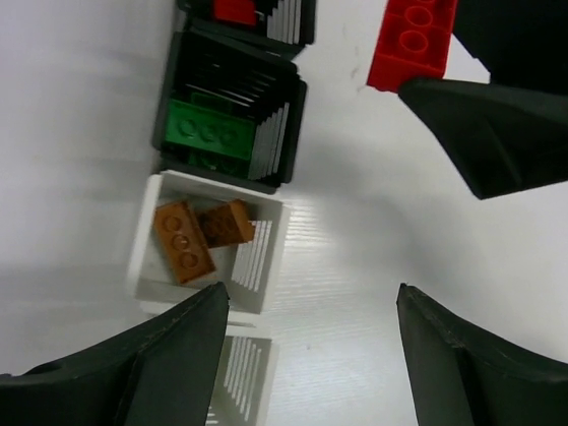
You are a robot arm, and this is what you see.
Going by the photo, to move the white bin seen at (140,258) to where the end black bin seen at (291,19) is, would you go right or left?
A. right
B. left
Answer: A. right
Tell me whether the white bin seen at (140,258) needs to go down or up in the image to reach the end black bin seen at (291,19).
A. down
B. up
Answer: B. up
